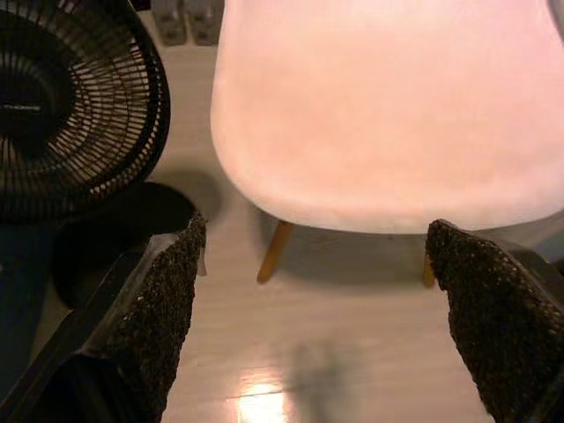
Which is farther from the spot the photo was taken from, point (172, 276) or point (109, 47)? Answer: point (109, 47)
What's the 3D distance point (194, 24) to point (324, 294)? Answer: 0.85 m
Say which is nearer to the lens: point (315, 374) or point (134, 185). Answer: point (134, 185)
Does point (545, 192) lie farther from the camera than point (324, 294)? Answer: no
